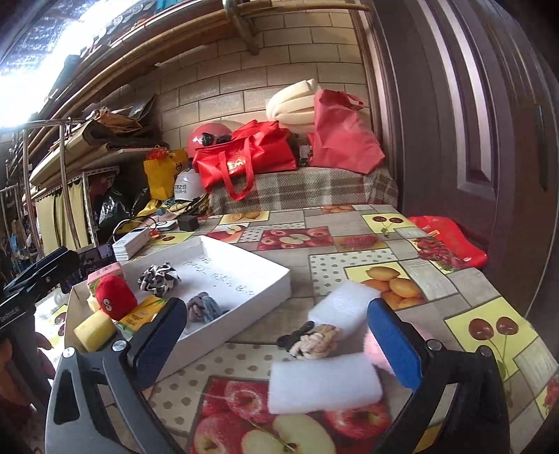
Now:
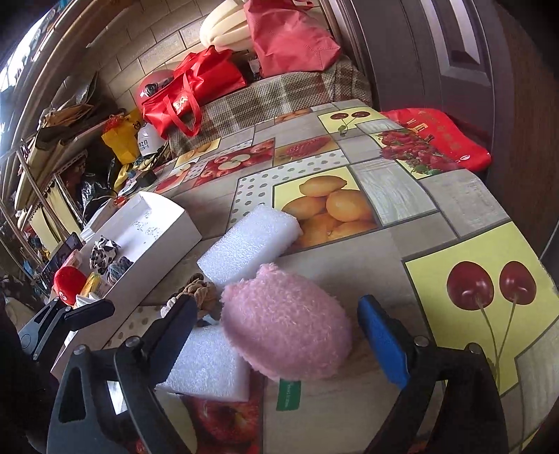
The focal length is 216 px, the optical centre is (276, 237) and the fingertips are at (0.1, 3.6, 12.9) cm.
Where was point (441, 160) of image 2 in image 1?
[458, 262]
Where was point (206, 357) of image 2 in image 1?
[352, 375]
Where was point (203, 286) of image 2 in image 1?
[334, 329]
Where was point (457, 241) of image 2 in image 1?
[470, 308]
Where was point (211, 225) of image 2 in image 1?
[297, 288]
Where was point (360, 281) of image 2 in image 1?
[423, 330]
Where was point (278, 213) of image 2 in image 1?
[368, 288]
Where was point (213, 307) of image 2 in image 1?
[337, 346]
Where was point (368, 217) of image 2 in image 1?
[419, 296]
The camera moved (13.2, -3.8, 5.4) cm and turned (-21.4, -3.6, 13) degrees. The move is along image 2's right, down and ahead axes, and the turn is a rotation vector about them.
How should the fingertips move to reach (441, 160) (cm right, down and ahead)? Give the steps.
Same point in image 1: (458, 262)
Lens distortion: too large to triangulate
Estimated depth: about 18.8 cm
Right of the camera: about 19.5 cm
Down from the camera: about -9.1 cm
From the fingertips = (right, down, depth) - fingertips = (19.5, -9.1, 18.8) - (0.1, 3.6, 12.9) = (19.4, -12.7, 5.9) cm
Between the fingers? no
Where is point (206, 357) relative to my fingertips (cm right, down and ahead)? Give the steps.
Same point in image 1: (352, 375)
Lens distortion: too large to triangulate
Estimated depth: about 11.4 cm
Right of the camera: about -4.4 cm
Down from the camera: about 7.5 cm
From the fingertips = (right, down, depth) - fingertips = (-4.4, 7.5, 11.4) - (0.1, 3.6, 12.9) = (-4.5, 3.9, -1.5) cm
Between the fingers? no
